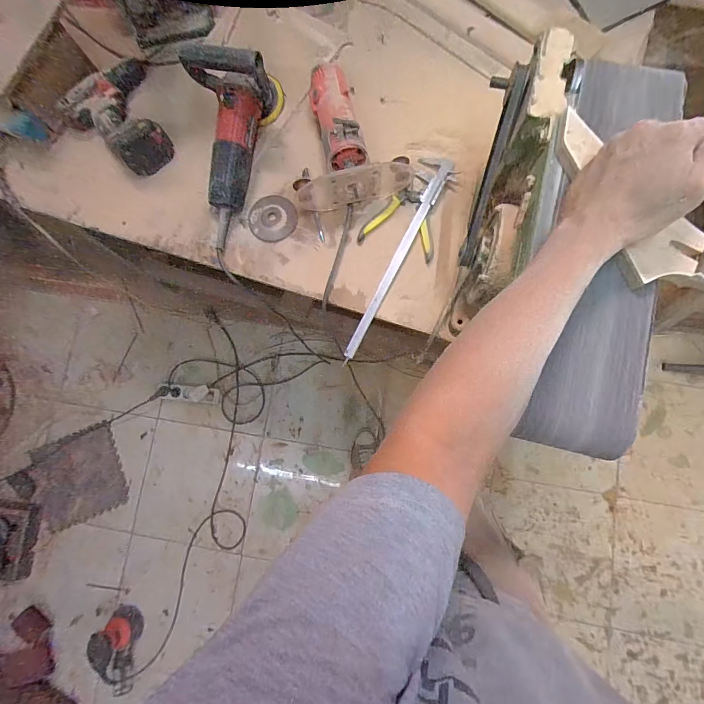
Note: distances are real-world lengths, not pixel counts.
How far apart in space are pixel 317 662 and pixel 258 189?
0.69 m

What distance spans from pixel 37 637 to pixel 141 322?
1138mm

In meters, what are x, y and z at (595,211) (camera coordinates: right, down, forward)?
(0.204, -0.117, 0.311)

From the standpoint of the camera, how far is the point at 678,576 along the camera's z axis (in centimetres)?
116.6

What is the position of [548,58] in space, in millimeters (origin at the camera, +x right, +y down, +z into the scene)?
(210, -314, 397)

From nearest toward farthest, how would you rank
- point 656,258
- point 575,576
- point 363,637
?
point 363,637 → point 656,258 → point 575,576

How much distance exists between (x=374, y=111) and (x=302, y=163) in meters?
0.16

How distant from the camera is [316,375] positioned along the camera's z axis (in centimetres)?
131.2

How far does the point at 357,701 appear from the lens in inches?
6.05

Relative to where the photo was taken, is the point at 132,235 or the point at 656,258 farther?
the point at 132,235

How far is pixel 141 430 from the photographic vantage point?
4.329 ft

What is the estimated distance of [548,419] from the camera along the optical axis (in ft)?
1.15

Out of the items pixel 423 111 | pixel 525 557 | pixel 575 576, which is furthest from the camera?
pixel 575 576

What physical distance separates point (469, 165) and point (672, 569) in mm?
1389

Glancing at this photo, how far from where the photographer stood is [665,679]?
1.12 meters

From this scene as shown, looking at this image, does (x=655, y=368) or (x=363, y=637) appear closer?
(x=363, y=637)

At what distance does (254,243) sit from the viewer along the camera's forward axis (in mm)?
661

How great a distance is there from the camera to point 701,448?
1226mm

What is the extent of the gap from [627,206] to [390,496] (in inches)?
11.73

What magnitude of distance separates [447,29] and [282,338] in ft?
3.13

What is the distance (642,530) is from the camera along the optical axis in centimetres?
119.0

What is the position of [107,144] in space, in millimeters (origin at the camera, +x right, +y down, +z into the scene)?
(-444, -376, 674)

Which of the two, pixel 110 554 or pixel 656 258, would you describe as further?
pixel 110 554
